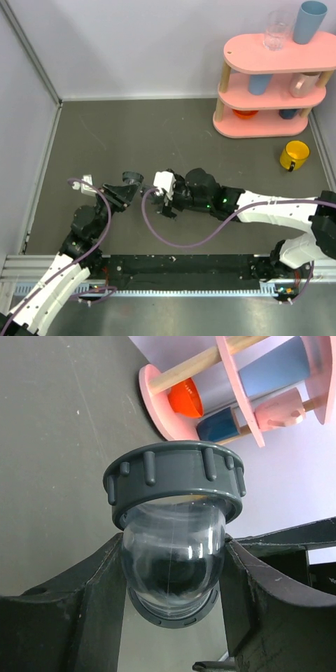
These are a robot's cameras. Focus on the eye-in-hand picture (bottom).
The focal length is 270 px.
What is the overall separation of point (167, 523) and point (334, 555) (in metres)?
0.765

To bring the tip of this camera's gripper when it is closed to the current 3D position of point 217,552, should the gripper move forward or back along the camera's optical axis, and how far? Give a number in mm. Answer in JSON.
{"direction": "back", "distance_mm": 29}

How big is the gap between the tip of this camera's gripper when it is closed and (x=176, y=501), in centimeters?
3.9

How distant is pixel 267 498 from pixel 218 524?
0.774 meters

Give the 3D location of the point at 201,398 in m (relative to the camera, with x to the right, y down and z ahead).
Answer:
(0.112, -0.348, 0.901)

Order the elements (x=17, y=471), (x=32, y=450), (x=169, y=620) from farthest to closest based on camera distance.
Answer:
1. (x=32, y=450)
2. (x=17, y=471)
3. (x=169, y=620)

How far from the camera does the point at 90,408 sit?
399 mm

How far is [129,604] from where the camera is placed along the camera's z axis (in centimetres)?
35.1

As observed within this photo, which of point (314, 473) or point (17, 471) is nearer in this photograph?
point (17, 471)

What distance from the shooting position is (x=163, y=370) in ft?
2.447

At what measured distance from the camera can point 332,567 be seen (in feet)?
0.719

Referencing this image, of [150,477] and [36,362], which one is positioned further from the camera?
[36,362]

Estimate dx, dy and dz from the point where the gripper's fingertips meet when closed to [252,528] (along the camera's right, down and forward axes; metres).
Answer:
(0.260, 0.055, 0.693)

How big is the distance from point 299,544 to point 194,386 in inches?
22.47

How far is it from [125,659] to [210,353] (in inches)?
19.77

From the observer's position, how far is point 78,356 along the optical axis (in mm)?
408

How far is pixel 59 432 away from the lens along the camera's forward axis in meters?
0.325

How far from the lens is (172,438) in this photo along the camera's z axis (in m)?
0.604

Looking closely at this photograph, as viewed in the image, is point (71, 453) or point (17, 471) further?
point (71, 453)

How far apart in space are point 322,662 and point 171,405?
0.645 meters

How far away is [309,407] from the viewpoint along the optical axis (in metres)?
0.687

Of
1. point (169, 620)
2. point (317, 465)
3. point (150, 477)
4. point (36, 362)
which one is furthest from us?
point (317, 465)

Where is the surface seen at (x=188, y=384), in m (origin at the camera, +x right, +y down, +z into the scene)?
(0.048, -0.288, 0.657)

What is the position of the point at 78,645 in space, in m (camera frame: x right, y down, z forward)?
(-0.024, 0.038, 0.073)

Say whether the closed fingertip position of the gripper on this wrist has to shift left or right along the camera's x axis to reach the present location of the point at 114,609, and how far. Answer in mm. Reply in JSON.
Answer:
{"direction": "left", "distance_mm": 26}

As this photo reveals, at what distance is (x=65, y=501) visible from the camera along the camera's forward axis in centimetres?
30.3

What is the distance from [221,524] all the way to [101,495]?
265 mm
